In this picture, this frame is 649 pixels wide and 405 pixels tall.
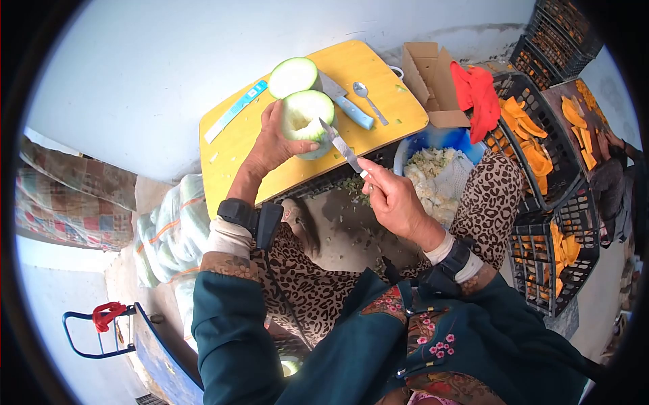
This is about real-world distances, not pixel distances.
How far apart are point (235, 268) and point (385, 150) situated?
1.702 ft

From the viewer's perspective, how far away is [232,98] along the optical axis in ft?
1.745

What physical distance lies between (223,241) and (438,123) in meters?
0.592

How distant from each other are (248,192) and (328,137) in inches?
6.47

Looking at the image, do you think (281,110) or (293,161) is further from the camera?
(293,161)

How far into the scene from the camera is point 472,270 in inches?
10.04

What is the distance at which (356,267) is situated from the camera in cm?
67.9

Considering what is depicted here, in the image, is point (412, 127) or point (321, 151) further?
point (412, 127)

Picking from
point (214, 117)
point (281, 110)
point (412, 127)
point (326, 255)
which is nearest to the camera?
point (281, 110)

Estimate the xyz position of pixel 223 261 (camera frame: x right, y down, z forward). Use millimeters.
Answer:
(-139, 68, 234)

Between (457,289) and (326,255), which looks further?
(326,255)

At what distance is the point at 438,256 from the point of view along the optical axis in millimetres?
273

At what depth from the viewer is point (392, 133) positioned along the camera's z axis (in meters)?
0.421

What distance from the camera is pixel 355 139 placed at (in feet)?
1.421

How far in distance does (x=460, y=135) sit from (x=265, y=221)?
26.57 inches

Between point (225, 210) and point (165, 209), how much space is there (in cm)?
61.8

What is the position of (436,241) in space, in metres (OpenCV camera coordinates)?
(0.149, 0.046, 0.269)

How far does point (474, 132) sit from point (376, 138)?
0.330m

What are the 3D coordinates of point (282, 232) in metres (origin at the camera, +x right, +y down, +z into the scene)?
(-0.132, 0.064, 0.541)

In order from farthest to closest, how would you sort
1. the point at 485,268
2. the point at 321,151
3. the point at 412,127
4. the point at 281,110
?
the point at 412,127 → the point at 321,151 → the point at 281,110 → the point at 485,268

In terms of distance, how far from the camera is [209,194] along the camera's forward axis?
488 mm

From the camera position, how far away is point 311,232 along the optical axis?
718 millimetres

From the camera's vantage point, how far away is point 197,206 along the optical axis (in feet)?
1.867
